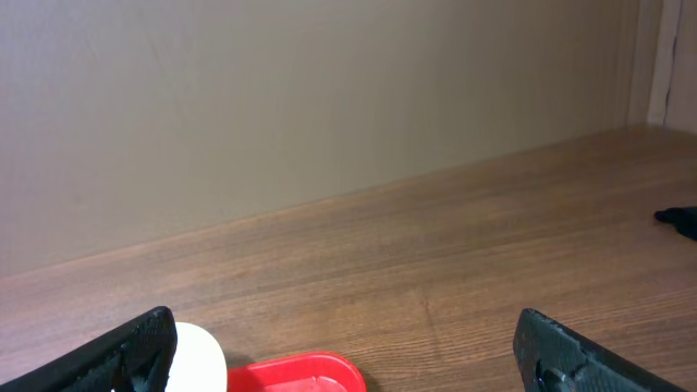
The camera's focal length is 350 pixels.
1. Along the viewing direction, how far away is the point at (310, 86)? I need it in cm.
The camera is 55.3 cm from the point at (310, 86).
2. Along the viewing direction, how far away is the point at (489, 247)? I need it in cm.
The camera is 40.6 cm from the point at (489, 247).
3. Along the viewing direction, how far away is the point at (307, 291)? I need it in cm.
The camera is 41.1 cm from the point at (307, 291).
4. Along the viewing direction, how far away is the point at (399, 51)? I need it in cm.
The camera is 54.1 cm from the point at (399, 51).
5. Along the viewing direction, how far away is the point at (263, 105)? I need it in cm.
The camera is 55.9 cm from the point at (263, 105).
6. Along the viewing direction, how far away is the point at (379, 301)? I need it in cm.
The camera is 36.9 cm from the point at (379, 301).
